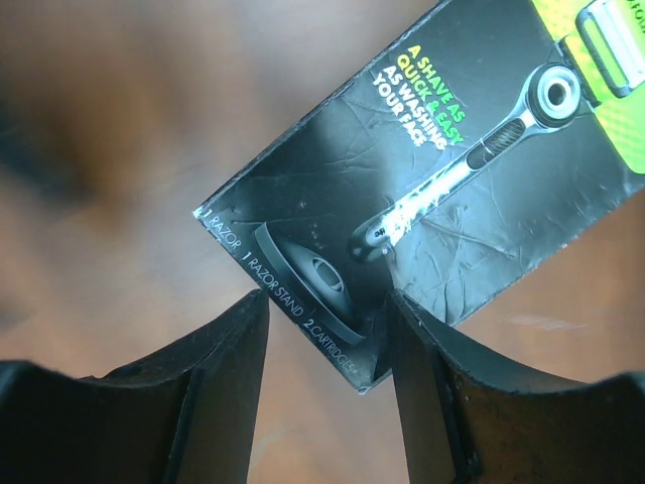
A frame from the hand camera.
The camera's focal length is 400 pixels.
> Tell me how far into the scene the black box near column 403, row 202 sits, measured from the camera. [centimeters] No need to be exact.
It's 14 cm away.
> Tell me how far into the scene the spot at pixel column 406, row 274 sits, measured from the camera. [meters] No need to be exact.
Looks like 0.14 m.
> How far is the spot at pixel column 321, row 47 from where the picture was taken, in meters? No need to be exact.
0.17 m or so.
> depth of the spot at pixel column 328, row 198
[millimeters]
Approximately 134 mm.
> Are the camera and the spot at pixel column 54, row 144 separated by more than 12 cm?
Yes
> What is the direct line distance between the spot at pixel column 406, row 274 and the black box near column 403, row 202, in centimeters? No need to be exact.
Close to 3 cm.
